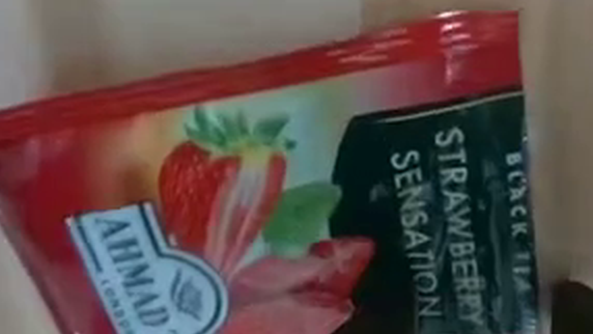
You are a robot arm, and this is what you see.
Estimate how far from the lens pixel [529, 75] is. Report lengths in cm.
The camera is 9.0 centimetres from pixel [529, 75].
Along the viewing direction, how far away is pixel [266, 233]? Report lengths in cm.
9.9 centimetres or so.
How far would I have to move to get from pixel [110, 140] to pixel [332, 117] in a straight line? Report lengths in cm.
It's about 3.0 centimetres.
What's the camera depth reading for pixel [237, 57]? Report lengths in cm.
It's roughly 9.6 centimetres from the lens.
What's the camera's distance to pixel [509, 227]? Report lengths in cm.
Estimated at 9.5 centimetres.
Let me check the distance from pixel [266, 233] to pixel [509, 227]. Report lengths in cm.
The distance is about 3.5 centimetres.
